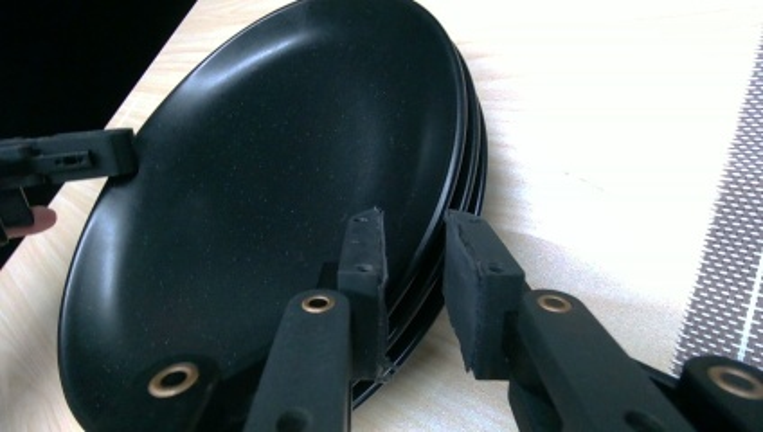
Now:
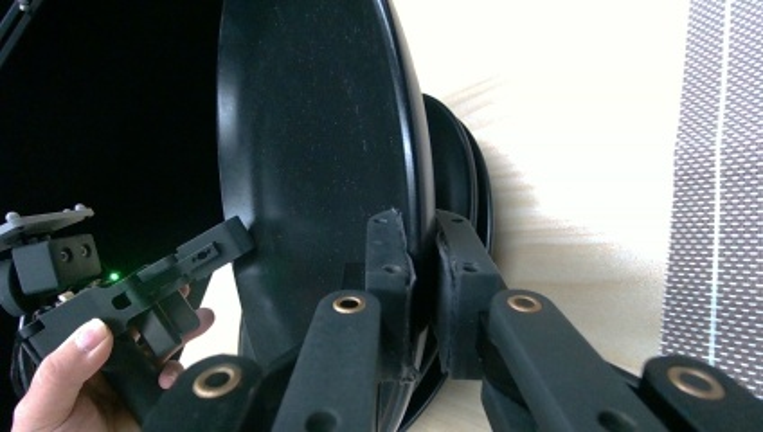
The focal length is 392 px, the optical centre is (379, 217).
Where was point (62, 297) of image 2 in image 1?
out of view
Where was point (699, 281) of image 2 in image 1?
[733, 302]
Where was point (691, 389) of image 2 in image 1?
on the gripper
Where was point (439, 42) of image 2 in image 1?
out of view
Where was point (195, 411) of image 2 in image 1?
on the gripper
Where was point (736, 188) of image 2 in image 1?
out of view
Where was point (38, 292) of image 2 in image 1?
out of view
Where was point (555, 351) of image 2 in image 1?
on the gripper
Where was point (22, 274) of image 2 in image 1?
out of view
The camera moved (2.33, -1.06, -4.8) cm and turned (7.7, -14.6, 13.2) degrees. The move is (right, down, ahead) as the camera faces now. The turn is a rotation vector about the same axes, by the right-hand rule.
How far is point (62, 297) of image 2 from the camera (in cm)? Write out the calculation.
Match in image 1: out of view, so can't triangulate
Depth: about 22.5 cm
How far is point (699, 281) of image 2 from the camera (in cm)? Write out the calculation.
Match in image 1: (733, 302)
Lens distortion: small
Corrected for the turn = (733, 302) rotated by (-7.7, 14.6, -13.2) degrees = (1017, 268)
Shift in x = 1017 - 699 = 318 px
Pixels from centre = 1017 - 379 = 638 px
Depth = (focal length * move right - pixels from centre * move ahead) / shift = (392 * 2.33 - 638 * (-4.8)) / 318 = (913.36 - (-3062.4)) / 318 = 3975.76 / 318 = 12.5 cm
